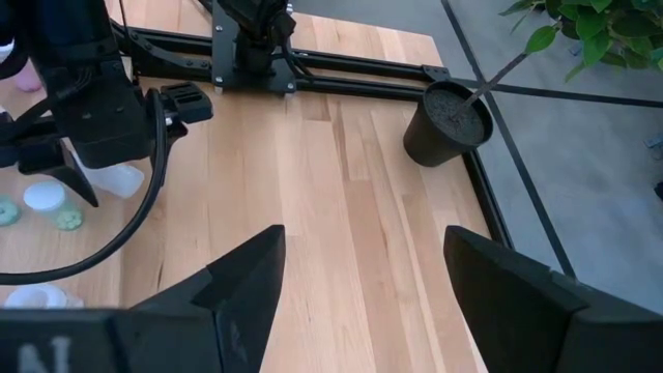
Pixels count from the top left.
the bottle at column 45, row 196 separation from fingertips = 30.5 centimetres
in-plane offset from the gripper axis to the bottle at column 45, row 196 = Left: 25.6 centimetres / down: 4.9 centimetres
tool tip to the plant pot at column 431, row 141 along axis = 40.4 centimetres
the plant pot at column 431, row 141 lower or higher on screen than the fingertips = Higher
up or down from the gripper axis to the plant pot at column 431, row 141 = Down
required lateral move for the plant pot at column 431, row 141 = Right
